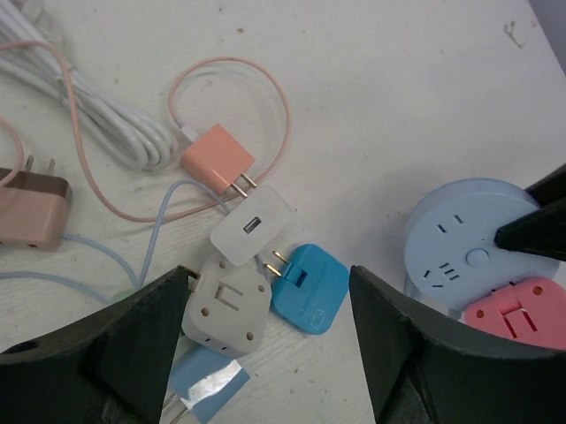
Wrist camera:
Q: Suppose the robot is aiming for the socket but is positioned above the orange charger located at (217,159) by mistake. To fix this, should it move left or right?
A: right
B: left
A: A
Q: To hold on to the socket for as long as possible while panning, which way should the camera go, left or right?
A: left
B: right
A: B
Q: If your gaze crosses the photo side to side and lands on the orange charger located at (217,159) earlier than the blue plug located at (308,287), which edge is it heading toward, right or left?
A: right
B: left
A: A
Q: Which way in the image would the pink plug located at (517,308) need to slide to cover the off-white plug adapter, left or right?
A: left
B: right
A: A
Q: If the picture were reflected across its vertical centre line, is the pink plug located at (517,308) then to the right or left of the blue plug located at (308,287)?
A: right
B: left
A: B
